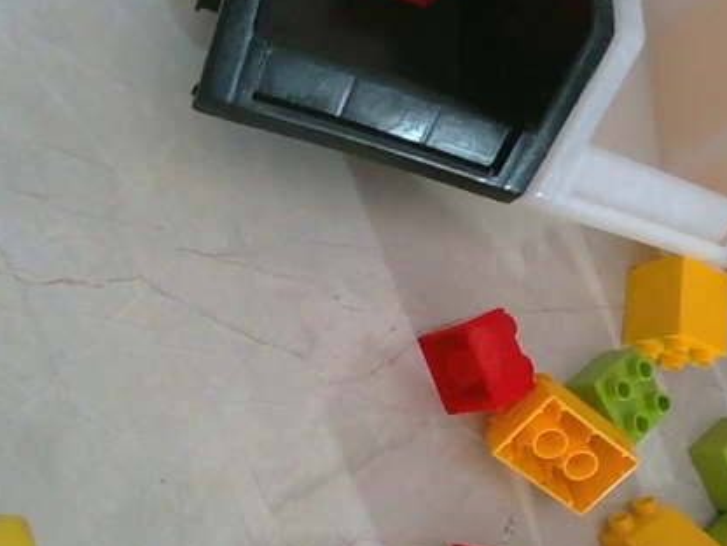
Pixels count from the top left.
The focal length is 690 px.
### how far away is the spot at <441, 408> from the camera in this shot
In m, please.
About 0.258 m from the camera.

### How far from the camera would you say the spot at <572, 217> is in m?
The camera is 0.265 m from the spot at <572, 217>.

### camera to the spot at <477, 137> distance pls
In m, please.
The spot at <477, 137> sits about 0.240 m away.

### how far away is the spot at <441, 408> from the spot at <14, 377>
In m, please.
It's about 0.145 m.

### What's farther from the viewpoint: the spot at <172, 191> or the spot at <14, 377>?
The spot at <172, 191>, I'd say.

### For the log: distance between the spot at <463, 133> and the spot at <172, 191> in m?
Best guess: 0.101 m.

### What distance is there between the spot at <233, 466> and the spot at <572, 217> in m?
Straight line: 0.155 m.

